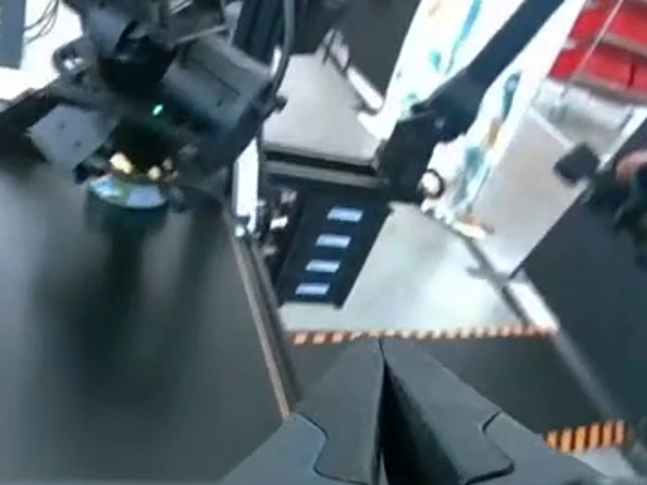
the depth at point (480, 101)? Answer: 74 cm
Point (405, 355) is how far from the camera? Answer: 9 cm
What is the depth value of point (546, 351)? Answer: 208 cm
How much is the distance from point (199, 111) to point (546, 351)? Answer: 194 cm
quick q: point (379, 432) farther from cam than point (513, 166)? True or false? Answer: False
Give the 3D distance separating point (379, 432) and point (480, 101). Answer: 71 cm
